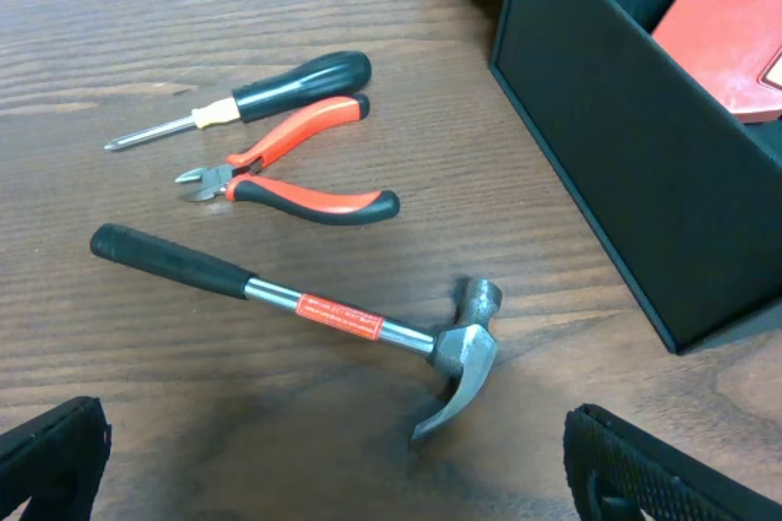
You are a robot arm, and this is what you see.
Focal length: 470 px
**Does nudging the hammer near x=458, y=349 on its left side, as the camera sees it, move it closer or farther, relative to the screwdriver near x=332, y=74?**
farther

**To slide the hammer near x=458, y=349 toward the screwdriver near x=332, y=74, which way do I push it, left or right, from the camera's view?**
left

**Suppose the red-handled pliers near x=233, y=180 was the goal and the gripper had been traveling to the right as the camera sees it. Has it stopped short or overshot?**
overshot

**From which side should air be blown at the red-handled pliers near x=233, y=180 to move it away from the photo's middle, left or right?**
right

